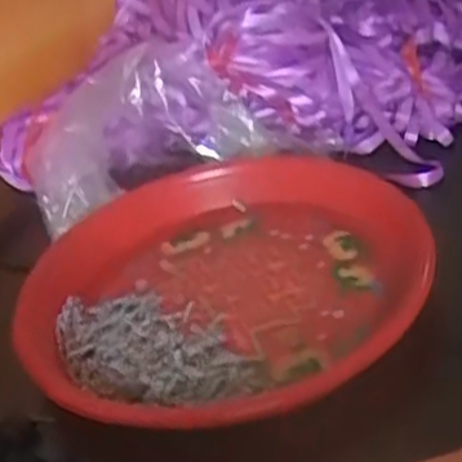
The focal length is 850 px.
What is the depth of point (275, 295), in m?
0.492
